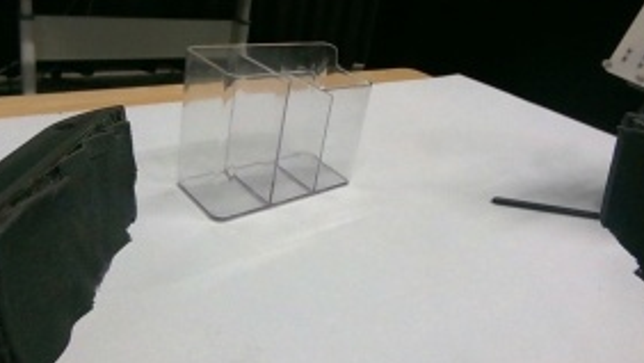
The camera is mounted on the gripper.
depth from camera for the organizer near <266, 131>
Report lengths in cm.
32.0 cm

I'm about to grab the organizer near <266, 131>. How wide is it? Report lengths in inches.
5.2 in

